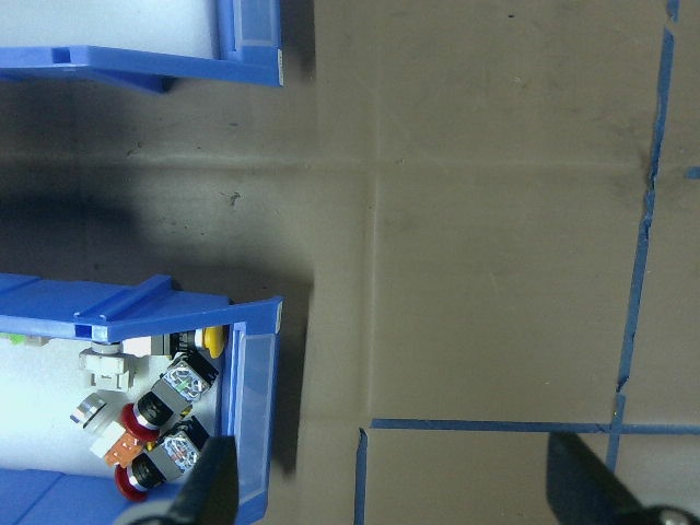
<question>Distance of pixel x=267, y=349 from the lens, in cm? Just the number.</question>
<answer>39.5</answer>
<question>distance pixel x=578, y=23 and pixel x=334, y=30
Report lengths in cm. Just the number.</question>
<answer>19.2</answer>
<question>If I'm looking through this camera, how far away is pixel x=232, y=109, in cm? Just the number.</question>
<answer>41.2</answer>
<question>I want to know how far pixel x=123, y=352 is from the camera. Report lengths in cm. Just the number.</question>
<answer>42.2</answer>
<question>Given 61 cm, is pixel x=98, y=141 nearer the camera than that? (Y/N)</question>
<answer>Y</answer>
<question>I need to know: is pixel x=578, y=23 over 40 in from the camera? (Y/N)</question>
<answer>N</answer>
